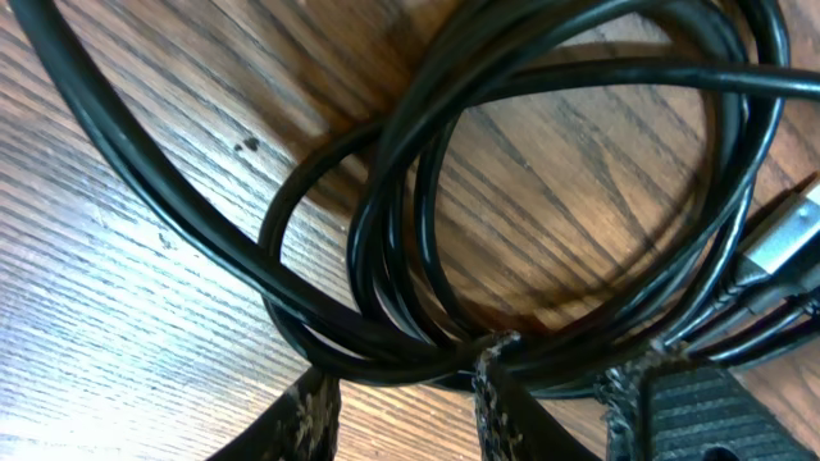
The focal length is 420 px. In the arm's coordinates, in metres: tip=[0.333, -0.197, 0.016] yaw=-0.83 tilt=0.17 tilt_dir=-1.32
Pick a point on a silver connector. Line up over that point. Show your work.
Silver connector: pixel (784, 232)
Going straight down, the gripper lands at: (398, 328)
Offset right in the picture ≈ 0.104 m
Offset up in the picture ≈ 0.022 m
Picture right, in the arm's axes = (cos(yaw), sin(yaw)) = (cos(-0.83), sin(-0.83)) = (0.675, -0.738)
Picture up, in the arm's axes = (-sin(yaw), cos(yaw)) = (0.738, 0.675)
Move = offset right * picture right + offset up * picture up = 0.104 * (0.675, -0.738) + 0.022 * (0.738, 0.675) = (0.086, -0.062) m
New position = tip + move = (0.333, -0.197) + (0.086, -0.062) = (0.419, -0.259) m
Length of the move = sqrt(0.086^2 + (-0.062)^2) = 0.106 m
Already lined up (within 0.02 m)? 0.106 >= 0.02, so no
